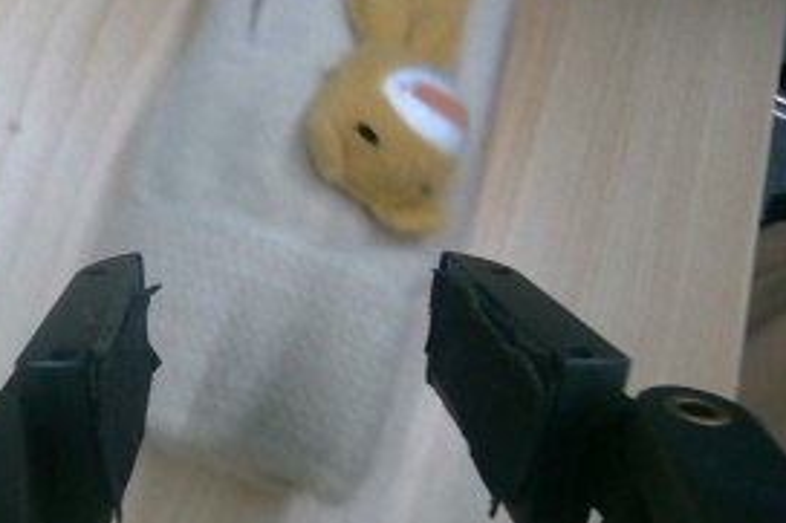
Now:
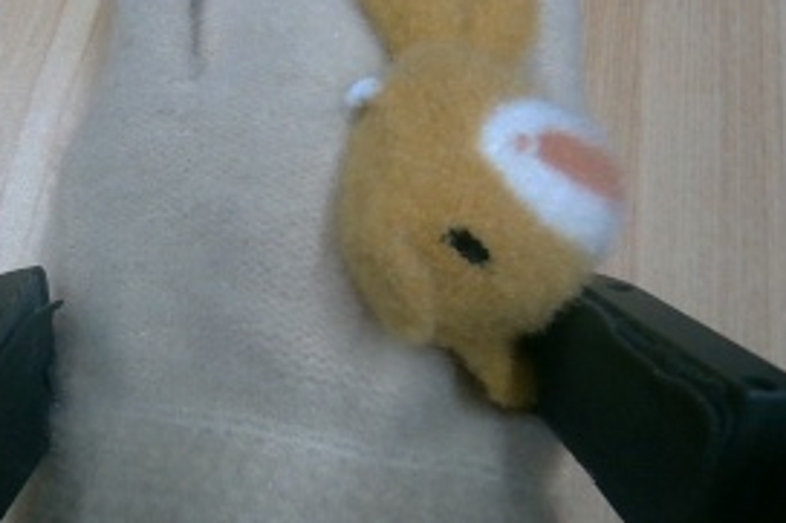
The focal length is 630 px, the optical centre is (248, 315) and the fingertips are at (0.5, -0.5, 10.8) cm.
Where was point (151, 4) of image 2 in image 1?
out of view
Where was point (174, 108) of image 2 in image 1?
[236, 56]
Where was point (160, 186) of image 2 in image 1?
[218, 94]
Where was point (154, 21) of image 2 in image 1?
[232, 9]
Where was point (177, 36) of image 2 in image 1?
[243, 19]
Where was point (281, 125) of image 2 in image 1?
[290, 73]
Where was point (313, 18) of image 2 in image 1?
[320, 23]
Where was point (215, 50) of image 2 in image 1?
[263, 30]
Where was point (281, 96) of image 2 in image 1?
[294, 59]
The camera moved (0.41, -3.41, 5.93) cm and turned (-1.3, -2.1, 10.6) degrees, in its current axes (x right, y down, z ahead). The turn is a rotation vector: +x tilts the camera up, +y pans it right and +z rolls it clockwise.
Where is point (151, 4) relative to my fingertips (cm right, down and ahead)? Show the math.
In image 1: out of view, so can't triangulate
Estimated depth ≈ 12.0 cm
Right of the camera = (x − centre x) × depth / focal length = (151 − 248) × 12.0 / 630 = -1.8 cm
Down from the camera = (y − centre y) × depth / focal length = (4 − 315) × 12.0 / 630 = -5.9 cm
From the fingertips = (right, down, depth) − fingertips = (-1.8, -5.9, 12.0) − (0.5, -0.5, 10.8) = (-2.3, -5.4, 1.2) cm
Would closing now pinch that exact spot? no
